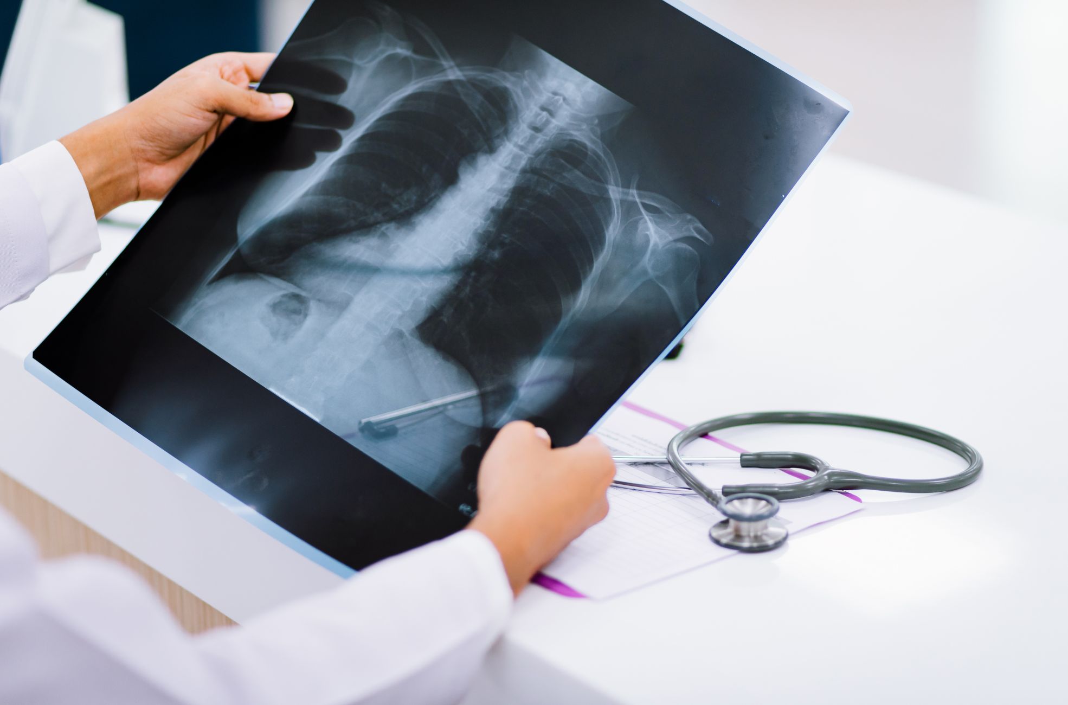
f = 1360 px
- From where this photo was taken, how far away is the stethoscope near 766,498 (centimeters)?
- 99.1 centimeters.
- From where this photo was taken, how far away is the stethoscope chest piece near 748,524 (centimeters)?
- 99.2 centimeters.
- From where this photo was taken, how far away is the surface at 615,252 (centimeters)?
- 105.6 centimeters.
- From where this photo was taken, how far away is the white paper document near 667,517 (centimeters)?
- 104.2 centimeters.
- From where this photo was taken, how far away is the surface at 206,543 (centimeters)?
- 108.7 centimeters.
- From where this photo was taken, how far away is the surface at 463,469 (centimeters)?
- 101.2 centimeters.
